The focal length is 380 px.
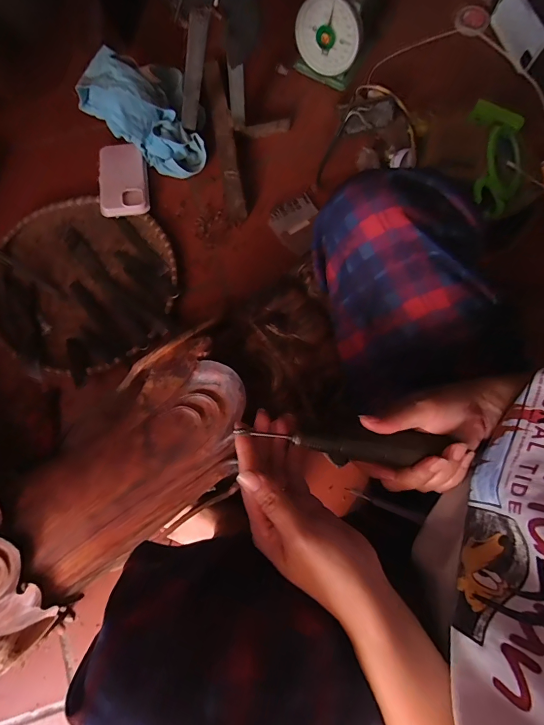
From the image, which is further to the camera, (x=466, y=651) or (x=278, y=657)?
(x=466, y=651)

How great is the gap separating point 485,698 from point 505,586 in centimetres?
6.5

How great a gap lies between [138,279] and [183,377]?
29.9 cm

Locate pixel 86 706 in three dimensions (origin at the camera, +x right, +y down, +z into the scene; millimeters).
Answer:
(-100, 184, 207)

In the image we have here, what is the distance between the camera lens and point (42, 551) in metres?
0.424

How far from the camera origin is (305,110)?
2.420 ft

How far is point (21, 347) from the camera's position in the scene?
67.8cm

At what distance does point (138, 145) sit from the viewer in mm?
719

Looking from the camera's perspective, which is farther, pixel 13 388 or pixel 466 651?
pixel 13 388

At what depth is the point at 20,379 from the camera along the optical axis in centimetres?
68.0

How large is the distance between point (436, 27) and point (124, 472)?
3.618ft

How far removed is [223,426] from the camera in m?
0.468

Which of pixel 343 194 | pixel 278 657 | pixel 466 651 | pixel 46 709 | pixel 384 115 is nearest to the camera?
pixel 278 657

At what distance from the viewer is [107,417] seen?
2.068 feet

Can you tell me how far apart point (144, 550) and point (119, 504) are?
0.100m

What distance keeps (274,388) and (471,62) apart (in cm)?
81.6

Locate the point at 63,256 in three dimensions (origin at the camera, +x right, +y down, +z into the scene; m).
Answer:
(-0.402, -0.204, 0.719)

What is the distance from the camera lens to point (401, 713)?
0.853 feet

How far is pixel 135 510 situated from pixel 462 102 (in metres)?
1.108

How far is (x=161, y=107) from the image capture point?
2.241 feet

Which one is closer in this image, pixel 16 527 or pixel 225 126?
pixel 16 527

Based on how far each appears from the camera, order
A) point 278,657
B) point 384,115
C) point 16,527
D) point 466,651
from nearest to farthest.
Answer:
point 278,657 < point 466,651 < point 16,527 < point 384,115

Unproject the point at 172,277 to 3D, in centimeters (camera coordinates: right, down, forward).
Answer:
(-18.5, -15.7, 69.4)
